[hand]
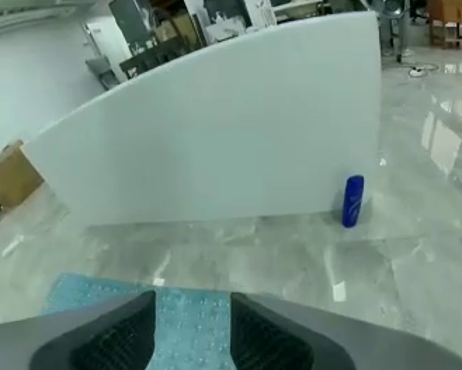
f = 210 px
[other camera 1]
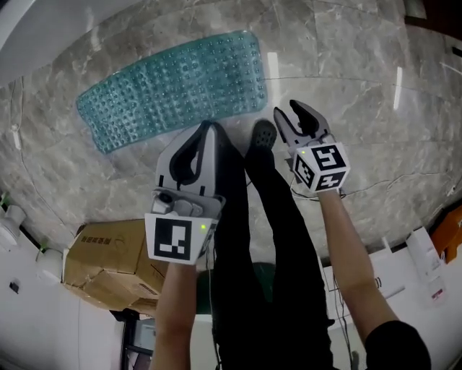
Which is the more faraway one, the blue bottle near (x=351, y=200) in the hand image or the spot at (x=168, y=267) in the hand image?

the spot at (x=168, y=267) in the hand image

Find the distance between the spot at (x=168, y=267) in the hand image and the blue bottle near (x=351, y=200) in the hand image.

about 0.612 m

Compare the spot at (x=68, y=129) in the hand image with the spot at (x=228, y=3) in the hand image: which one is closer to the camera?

the spot at (x=68, y=129) in the hand image

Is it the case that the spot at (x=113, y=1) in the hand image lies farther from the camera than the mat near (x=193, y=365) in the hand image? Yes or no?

yes

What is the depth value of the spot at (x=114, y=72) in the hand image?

about 4.147 m

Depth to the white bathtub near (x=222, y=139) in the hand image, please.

about 0.589 m

